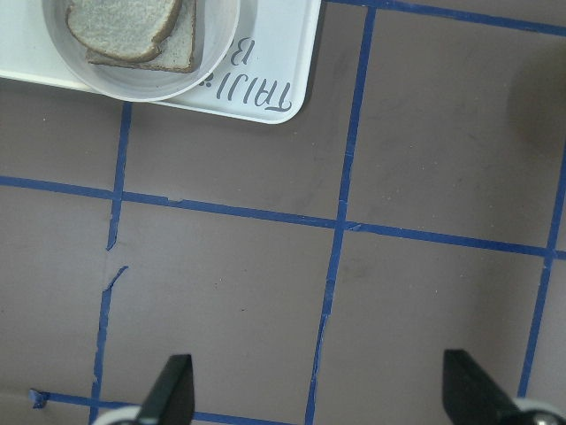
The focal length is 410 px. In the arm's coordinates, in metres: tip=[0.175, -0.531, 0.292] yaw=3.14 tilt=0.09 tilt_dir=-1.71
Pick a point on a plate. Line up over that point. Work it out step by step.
Plate: at (217, 15)
Going straight down, the gripper lands at: (293, 260)
Offset right in the image ≈ -0.072 m
Offset up in the image ≈ 0.258 m
Image right, in the arm's axes = (cos(yaw), sin(yaw)) = (cos(3.14), sin(3.14)) = (-1.000, 0.002)
Image up, in the arm's axes = (-sin(yaw), cos(yaw)) = (-0.002, -1.000)
Move = offset right × image right + offset up × image up = -0.072 × (-1.000, 0.002) + 0.258 × (-0.002, -1.000) = (0.071, -0.258) m
Goal = tip + move = (0.175, -0.531) + (0.071, -0.258) = (0.246, -0.789) m
Length of the move = √(0.071² + (-0.258)²) = 0.268 m
Lined up to begin with (within 0.02 m)? 0.268 ≥ 0.02, so no
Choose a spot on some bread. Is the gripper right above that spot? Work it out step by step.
Bread: at (122, 30)
Going straight down, the gripper lands at: (293, 260)
Offset right in the image ≈ -0.159 m
Offset up in the image ≈ 0.233 m
Image right, in the arm's axes = (cos(yaw), sin(yaw)) = (cos(3.14), sin(3.14)) = (-1.000, 0.002)
Image up, in the arm's axes = (-sin(yaw), cos(yaw)) = (-0.002, -1.000)
Move = offset right × image right + offset up × image up = -0.159 × (-1.000, 0.002) + 0.233 × (-0.002, -1.000) = (0.159, -0.233) m
Goal = tip + move = (0.175, -0.531) + (0.159, -0.233) = (0.334, -0.764) m
Length of the move = √(0.159² + (-0.233)²) = 0.282 m
Lined up (within 0.02 m)? 0.282 ≥ 0.02, so no
